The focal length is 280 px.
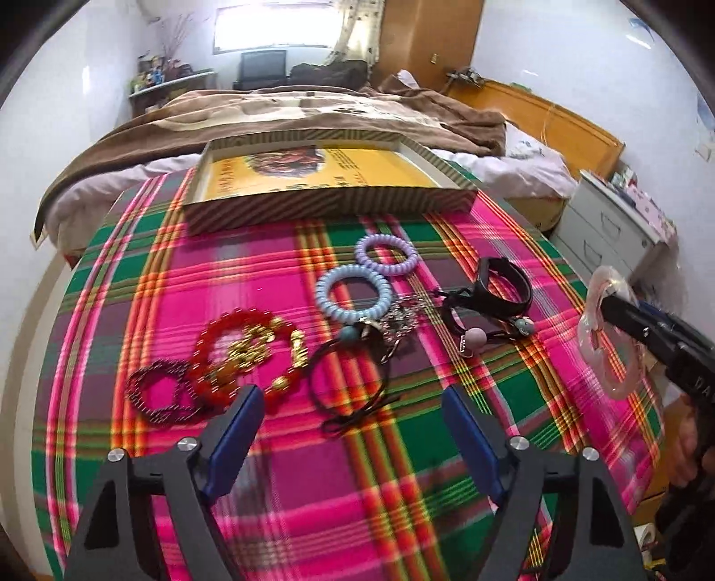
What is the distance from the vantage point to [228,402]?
0.12 metres

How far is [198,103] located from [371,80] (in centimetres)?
194.2

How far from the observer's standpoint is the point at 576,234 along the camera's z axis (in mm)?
771

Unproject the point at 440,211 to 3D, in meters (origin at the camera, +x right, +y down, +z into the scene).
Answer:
(0.100, -0.118, 0.294)

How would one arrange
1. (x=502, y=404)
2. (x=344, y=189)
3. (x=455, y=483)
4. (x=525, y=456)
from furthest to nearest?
(x=344, y=189) > (x=502, y=404) > (x=455, y=483) > (x=525, y=456)

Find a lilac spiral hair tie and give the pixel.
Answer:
(387, 255)

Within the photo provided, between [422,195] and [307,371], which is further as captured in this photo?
[422,195]

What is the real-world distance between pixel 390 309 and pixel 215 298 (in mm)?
125

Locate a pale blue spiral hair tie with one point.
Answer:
(353, 291)

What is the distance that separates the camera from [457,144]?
0.77 metres

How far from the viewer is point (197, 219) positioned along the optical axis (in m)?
0.21

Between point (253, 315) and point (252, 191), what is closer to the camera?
point (253, 315)

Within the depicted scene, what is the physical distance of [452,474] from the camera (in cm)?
12.3

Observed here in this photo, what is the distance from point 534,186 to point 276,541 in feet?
3.59

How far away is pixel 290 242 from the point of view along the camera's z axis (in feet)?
0.74

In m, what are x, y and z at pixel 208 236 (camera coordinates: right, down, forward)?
(-0.134, -0.070, 0.221)

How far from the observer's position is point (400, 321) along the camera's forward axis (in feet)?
0.61

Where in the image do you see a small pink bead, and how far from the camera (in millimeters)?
(476, 335), 166 millimeters

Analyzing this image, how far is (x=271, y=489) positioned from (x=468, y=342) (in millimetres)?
144

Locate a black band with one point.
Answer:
(505, 286)

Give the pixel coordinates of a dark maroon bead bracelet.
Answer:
[161,393]

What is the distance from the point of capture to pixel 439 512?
0.11 meters
